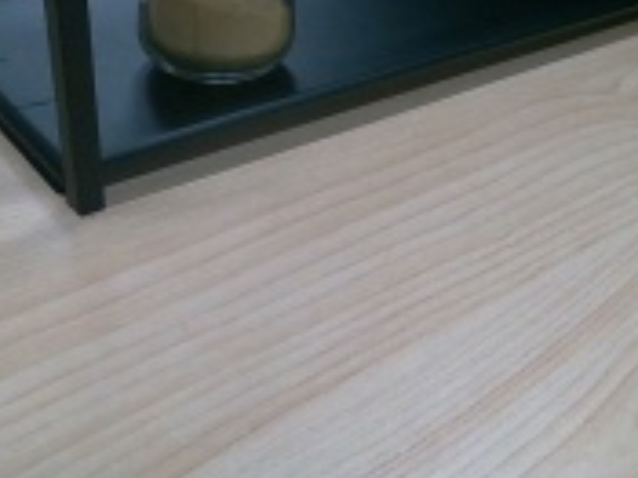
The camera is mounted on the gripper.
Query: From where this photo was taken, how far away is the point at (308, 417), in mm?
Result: 227 millimetres
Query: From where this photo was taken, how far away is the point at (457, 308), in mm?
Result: 273 millimetres
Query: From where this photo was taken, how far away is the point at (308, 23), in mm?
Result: 431 millimetres
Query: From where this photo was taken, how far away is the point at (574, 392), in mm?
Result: 247 millimetres
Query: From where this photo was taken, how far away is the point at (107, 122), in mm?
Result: 329 millimetres
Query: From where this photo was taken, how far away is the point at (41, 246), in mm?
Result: 278 millimetres
